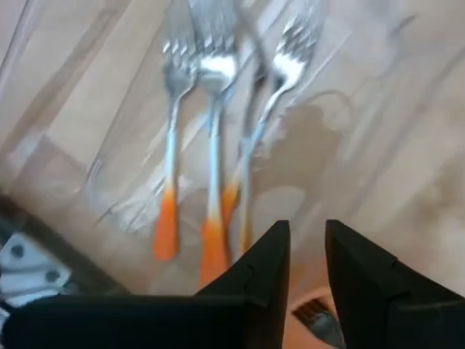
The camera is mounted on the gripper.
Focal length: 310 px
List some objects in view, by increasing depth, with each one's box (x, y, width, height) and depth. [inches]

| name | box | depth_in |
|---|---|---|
| clear plastic tray | [88, 0, 313, 234] | 8.0 |
| fork with orange handle | [191, 0, 48, 286] | 8.1 |
| fork with orange handle | [223, 0, 101, 253] | 8.1 |
| fork with orange handle | [153, 0, 44, 261] | 8.3 |

